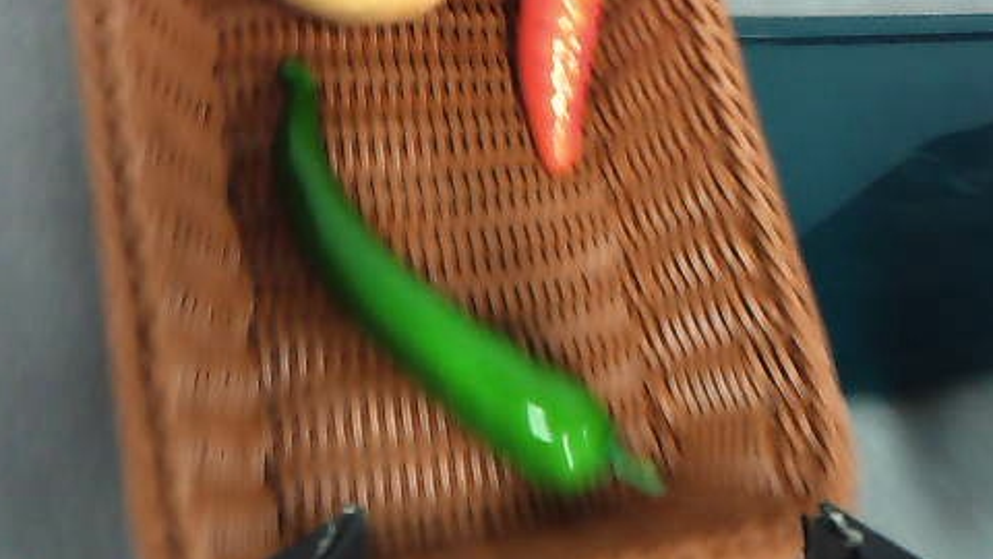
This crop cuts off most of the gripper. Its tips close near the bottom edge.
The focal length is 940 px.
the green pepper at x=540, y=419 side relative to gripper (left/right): left
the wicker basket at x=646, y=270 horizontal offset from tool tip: right: 2.0 cm
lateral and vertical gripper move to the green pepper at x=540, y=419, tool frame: left: 1.5 cm and down: 4.3 cm
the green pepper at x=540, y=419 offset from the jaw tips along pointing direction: 13.4 cm
